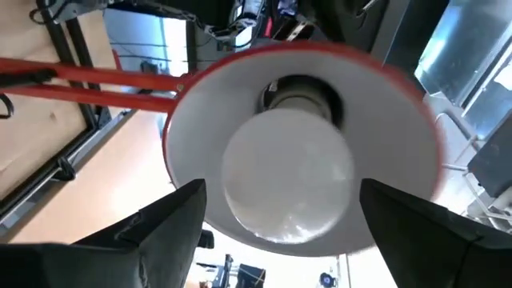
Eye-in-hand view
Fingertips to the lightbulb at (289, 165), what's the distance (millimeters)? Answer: Approx. 10 millimeters
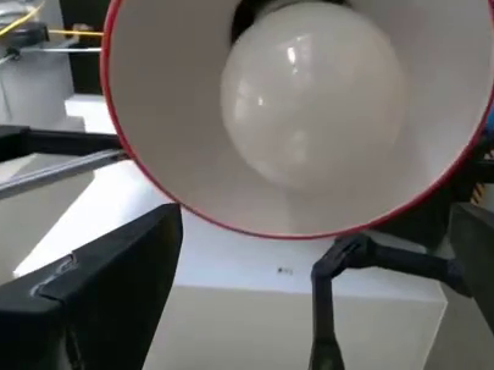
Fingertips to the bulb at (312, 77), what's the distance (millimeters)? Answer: Approx. 45 millimeters
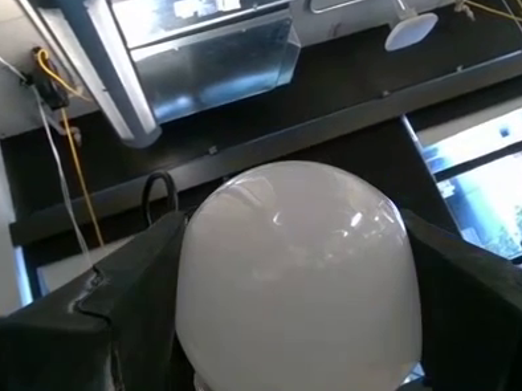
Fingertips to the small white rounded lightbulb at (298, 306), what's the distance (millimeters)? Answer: Approx. 28 millimeters
